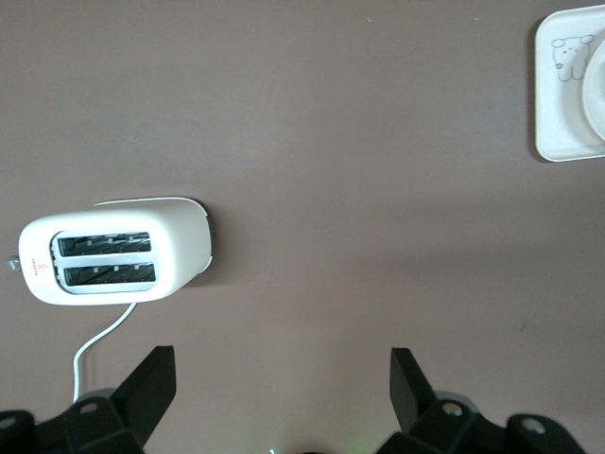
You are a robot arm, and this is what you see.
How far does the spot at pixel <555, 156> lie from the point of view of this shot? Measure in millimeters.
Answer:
578 mm
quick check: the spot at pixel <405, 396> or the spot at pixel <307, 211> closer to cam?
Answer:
the spot at pixel <405, 396>
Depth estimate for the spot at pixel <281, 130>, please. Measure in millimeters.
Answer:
600 mm
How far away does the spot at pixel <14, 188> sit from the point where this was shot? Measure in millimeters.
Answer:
639 mm
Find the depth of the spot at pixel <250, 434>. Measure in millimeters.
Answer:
698 mm
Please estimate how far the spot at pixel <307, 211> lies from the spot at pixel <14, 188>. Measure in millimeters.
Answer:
518 mm
